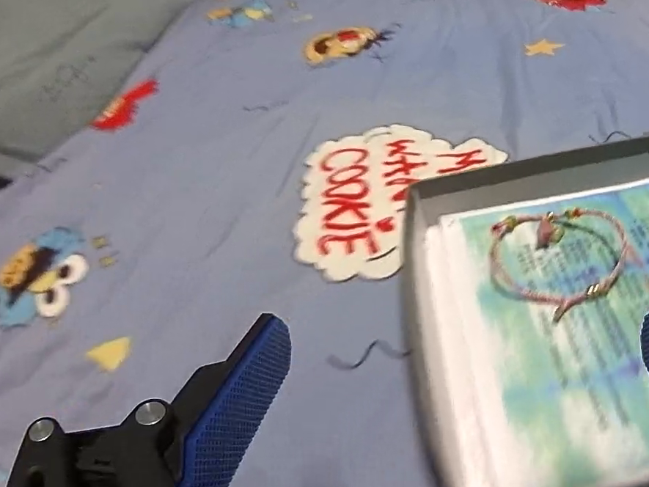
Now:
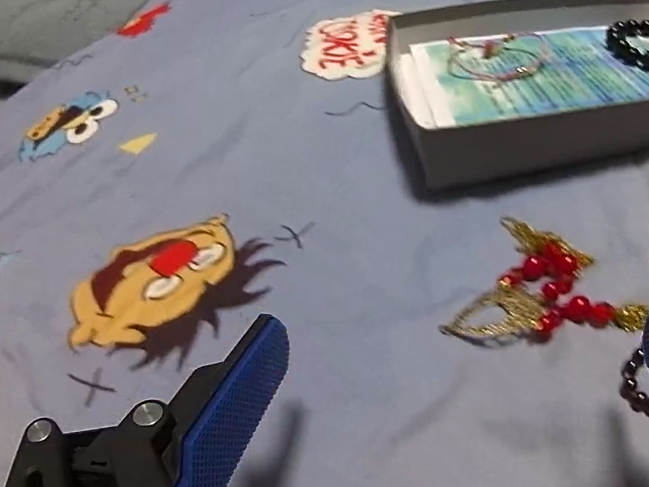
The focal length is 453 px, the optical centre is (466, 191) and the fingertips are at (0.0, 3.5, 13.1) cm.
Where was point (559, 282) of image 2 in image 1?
out of view
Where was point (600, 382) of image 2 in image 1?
out of view
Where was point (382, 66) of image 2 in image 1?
[402, 258]
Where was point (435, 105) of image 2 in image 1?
[476, 363]
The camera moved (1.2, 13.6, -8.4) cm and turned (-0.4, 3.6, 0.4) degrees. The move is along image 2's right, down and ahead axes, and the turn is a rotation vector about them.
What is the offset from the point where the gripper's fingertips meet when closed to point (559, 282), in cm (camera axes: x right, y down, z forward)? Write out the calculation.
Same point in image 1: out of view, so can't triangulate
Depth by eye ≈ 17.6 cm
Right of the camera = (x - centre x) * depth / focal length = (559 - 466) * 17.6 / 453 = 3.6 cm
Down from the camera = (y - centre y) * depth / focal length = (282 - 191) * 17.6 / 453 = 3.5 cm
From the fingertips = (right, down, depth) - fingertips = (3.6, 3.5, 17.6) - (0.0, 3.5, 13.1) = (3.6, 0.0, 4.5) cm
Between the fingers? no
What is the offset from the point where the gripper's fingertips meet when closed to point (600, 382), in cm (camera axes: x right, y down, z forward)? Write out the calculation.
Same point in image 1: out of view, so can't triangulate
Depth by eye ≈ 14.0 cm
Right of the camera ≈ 4.6 cm
Down from the camera ≈ 6.5 cm
From the fingertips = (right, down, depth) - fingertips = (4.6, 6.5, 14.0) - (0.0, 3.5, 13.1) = (4.6, 3.0, 0.9) cm
Between the fingers? no
